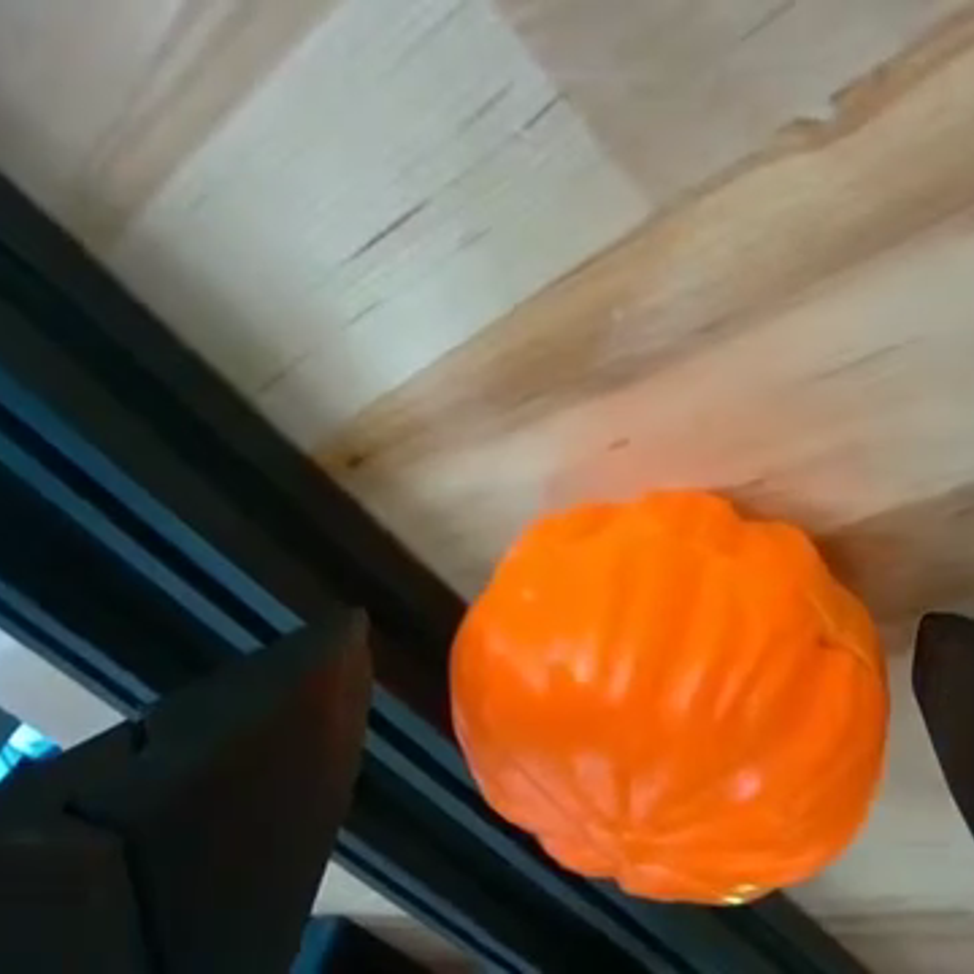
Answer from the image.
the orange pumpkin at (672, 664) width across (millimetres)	48
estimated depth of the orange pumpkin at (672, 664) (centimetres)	9
